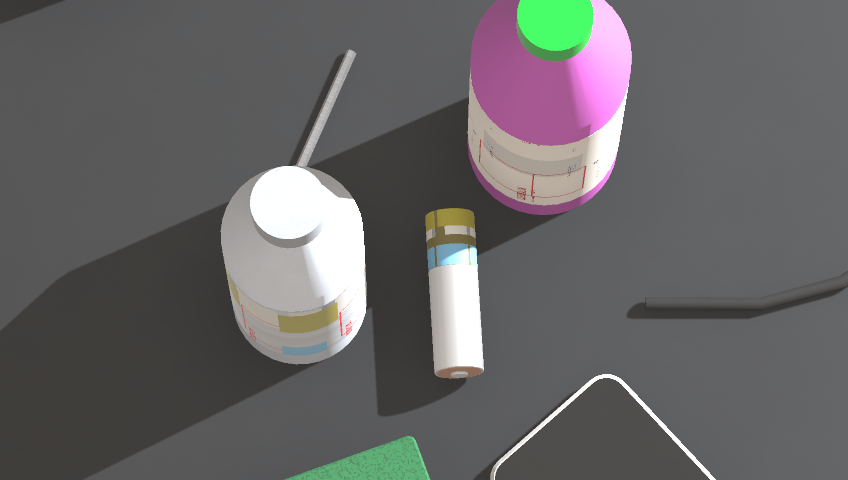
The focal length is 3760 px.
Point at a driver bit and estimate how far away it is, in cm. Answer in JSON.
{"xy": [326, 108], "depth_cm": 163.3}
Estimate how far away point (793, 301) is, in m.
1.61
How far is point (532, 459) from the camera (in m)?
1.59
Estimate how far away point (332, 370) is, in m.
1.60
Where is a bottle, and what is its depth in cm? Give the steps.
Location: (295, 264)
Edge pixels: (226, 269), (364, 260)
Apparent size = sqrt((364 - 226)^2 + (269 - 260)^2) = 138 px
Physical size ≈ 5.6 cm
Depth = focal length * physical size / apparent size = 3760 * 5.6 / 138 = 152.6 cm
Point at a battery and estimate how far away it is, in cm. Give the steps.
Location: (454, 293)
Edge pixels: (449, 208), (459, 377)
Apparent size = sqrt((459 - 449)^2 + (377 - 208)^2) = 169 px
Physical size ≈ 7.3 cm
Depth = focal length * physical size / apparent size = 3760 * 7.3 / 169 = 162.4 cm
